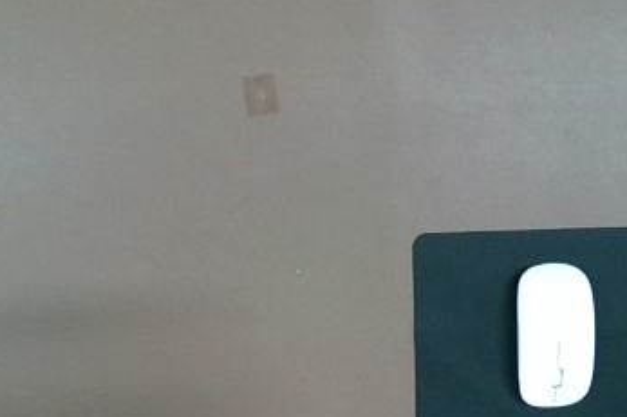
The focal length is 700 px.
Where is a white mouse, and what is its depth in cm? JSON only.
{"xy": [553, 300], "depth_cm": 53.0}
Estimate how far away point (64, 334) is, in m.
0.545
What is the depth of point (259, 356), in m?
0.547
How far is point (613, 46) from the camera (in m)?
0.523
